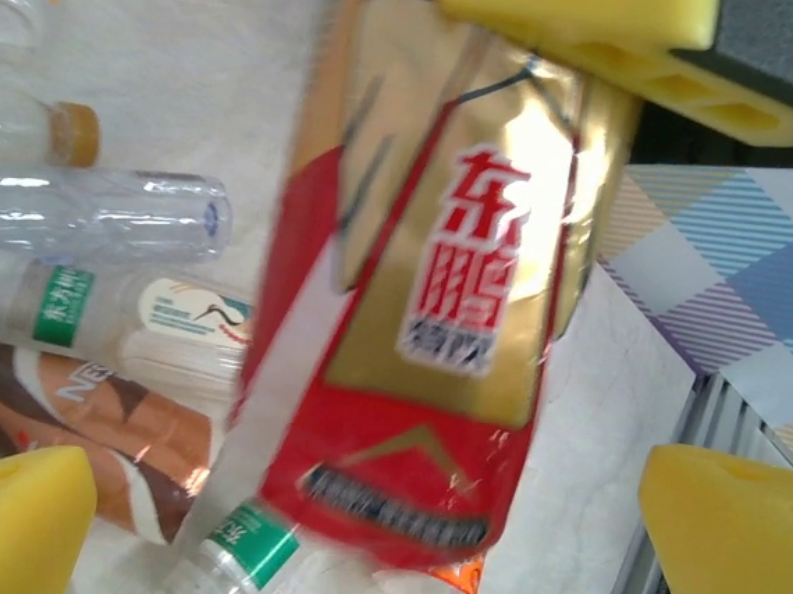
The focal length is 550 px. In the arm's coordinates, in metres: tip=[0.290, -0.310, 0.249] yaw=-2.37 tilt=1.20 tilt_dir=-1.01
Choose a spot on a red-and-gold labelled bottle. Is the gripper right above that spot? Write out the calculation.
Red-and-gold labelled bottle: pixel (454, 295)
Where the gripper would land: (329, 498)
Offset right in the picture ~ 0.005 m
Offset up in the picture ~ 0.025 m
Picture right, in the arm's axes = (cos(yaw), sin(yaw)) = (cos(-2.37), sin(-2.37)) = (-0.717, -0.697)
Picture up, in the arm's axes = (-sin(yaw), cos(yaw)) = (0.697, -0.717)
Move = offset right * picture right + offset up * picture up = 0.005 * (-0.717, -0.697) + 0.025 * (0.697, -0.717) = (0.014, -0.021) m
Target = tip + move = (0.290, -0.310) + (0.014, -0.021) = (0.304, -0.331) m
Distance to move = sqrt(0.014**2 + (-0.021)**2) = 0.025 m
Lined up (within 0.02 m)? 0.025 >= 0.02, so no
